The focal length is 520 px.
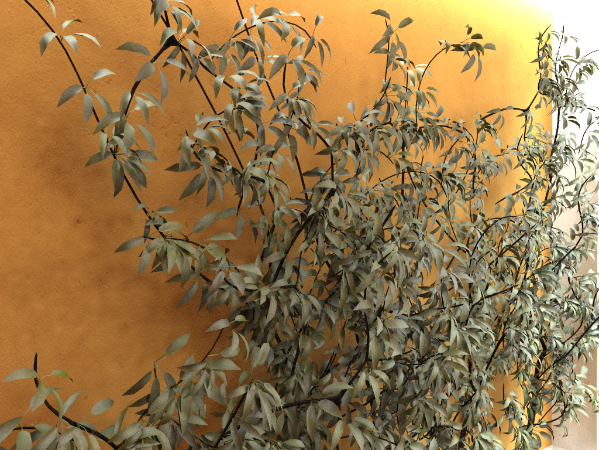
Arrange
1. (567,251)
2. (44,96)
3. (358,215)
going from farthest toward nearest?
(567,251)
(358,215)
(44,96)

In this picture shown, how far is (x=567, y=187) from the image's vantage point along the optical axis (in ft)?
9.77

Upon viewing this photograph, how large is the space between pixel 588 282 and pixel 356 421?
5.94ft

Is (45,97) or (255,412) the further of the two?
(45,97)

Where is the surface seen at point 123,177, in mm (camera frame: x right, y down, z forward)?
(-451, -120, 1326)

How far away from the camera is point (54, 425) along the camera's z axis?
1360 millimetres

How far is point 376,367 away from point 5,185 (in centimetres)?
121

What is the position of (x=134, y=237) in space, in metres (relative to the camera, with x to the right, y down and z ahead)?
(-0.47, 0.03, 1.49)

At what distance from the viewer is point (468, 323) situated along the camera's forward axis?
5.95ft

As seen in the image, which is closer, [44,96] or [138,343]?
[44,96]

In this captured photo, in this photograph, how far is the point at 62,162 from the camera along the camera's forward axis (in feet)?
4.48

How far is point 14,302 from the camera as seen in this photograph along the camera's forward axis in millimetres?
1299

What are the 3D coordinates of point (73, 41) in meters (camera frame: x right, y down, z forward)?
(-0.50, -0.41, 1.15)

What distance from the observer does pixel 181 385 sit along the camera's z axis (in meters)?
1.58

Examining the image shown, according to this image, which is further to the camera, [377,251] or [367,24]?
[367,24]

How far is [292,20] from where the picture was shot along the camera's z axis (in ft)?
6.02

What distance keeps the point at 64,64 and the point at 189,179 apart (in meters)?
0.46

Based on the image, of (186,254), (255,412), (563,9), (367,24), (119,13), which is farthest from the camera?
(563,9)

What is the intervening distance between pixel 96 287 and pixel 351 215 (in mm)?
754

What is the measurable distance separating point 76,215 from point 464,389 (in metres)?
1.58

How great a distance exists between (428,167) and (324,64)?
27.9 inches

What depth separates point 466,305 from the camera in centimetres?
162

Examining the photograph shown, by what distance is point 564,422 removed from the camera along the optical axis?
3015mm
